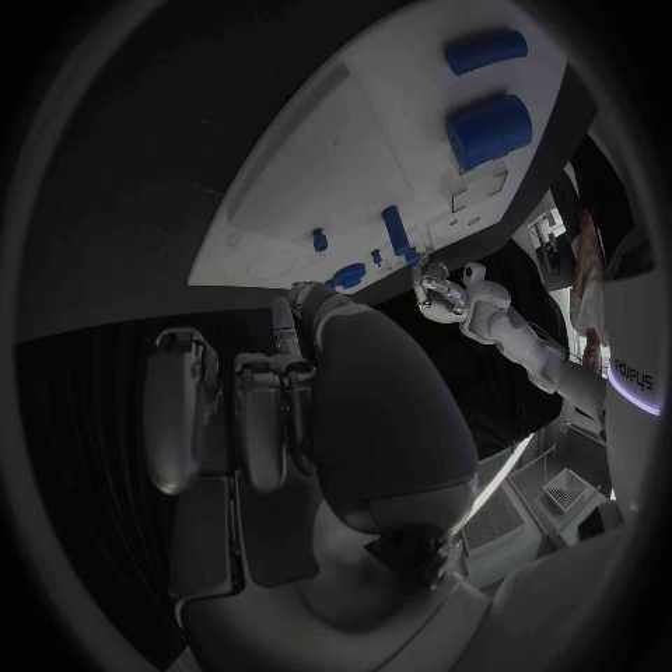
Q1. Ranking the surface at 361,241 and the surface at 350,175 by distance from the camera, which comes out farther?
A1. the surface at 361,241

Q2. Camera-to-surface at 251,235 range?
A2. around 0.15m

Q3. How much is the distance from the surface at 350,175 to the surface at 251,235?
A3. around 0.09m

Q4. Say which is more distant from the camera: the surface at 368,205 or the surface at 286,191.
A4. the surface at 368,205

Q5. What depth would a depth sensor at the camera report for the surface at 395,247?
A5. around 0.16m

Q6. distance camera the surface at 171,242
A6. around 0.12m

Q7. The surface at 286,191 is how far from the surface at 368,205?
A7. around 0.08m

